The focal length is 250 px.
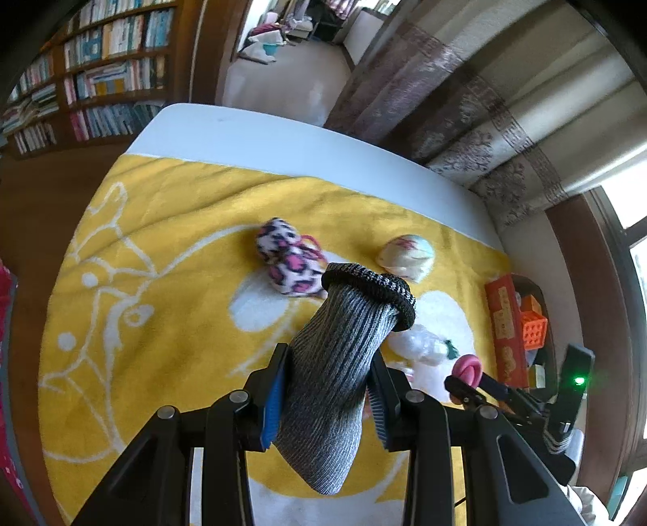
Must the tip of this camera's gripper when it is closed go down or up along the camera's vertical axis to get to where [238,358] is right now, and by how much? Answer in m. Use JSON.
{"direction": "down", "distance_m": 0.031}

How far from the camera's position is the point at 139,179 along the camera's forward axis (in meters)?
0.226

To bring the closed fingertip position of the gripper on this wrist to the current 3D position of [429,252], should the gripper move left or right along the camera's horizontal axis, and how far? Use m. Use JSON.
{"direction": "right", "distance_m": 0.118}

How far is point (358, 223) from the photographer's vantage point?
0.325 meters

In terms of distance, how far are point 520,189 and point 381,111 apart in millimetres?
370

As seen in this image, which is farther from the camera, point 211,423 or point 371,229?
point 371,229

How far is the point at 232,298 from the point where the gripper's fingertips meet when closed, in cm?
13.3

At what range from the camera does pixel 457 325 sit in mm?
326

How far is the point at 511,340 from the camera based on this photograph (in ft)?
1.039

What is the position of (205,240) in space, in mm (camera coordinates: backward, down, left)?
(-234, -46, 127)

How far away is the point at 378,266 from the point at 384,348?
0.106 meters

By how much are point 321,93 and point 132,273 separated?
2.346 meters

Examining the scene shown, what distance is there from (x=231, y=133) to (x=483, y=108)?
478 millimetres

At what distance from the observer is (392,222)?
354mm

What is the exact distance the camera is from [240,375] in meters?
0.201

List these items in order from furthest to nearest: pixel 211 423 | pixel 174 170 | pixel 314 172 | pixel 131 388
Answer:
pixel 314 172 → pixel 174 170 → pixel 131 388 → pixel 211 423

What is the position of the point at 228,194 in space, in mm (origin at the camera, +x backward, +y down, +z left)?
(-266, -108, 118)

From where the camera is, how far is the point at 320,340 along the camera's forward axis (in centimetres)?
10.2

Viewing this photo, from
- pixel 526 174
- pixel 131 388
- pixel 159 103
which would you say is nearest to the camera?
pixel 131 388

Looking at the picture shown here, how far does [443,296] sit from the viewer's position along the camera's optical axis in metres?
0.335

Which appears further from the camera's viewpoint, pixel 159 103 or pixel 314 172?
pixel 159 103

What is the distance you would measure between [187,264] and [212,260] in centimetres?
2.7

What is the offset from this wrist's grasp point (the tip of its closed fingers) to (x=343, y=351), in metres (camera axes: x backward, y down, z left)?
(0.033, -0.008, -0.006)

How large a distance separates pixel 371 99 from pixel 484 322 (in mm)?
492

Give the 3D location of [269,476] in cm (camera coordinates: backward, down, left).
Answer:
(-17.0, 17.1, 5.2)

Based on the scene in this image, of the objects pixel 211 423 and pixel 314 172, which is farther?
pixel 314 172

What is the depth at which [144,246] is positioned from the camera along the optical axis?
202 millimetres
